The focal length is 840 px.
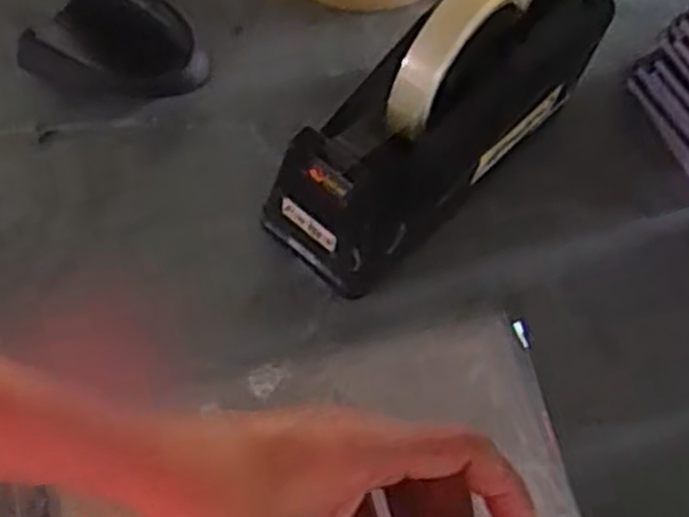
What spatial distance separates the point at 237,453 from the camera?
263 mm

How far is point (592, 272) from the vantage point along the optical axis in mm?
518

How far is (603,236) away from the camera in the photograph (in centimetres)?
53.6

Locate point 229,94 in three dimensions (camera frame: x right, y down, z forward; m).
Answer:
(-0.076, -0.105, 0.547)

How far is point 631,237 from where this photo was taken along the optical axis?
21.20 inches

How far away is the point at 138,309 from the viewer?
18.63 inches

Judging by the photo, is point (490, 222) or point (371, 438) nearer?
point (371, 438)

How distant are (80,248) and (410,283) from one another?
19.6 centimetres

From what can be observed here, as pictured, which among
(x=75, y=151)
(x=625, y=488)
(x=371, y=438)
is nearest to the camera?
(x=371, y=438)

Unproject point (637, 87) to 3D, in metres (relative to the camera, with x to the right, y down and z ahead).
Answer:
(0.184, -0.108, 0.592)

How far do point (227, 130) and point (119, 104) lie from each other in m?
0.073

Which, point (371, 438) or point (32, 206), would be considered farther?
point (32, 206)

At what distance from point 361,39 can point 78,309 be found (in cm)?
27.4

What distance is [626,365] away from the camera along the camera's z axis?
0.490m

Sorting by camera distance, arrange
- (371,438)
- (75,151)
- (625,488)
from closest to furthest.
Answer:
(371,438)
(625,488)
(75,151)

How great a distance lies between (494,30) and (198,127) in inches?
7.20

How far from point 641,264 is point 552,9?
154mm

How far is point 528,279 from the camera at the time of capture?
510 mm

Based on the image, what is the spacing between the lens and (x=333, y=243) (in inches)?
18.22

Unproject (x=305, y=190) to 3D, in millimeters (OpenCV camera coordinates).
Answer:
(-22, -36, 459)

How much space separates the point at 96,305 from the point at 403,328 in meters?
0.176

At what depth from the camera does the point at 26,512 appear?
1.316ft
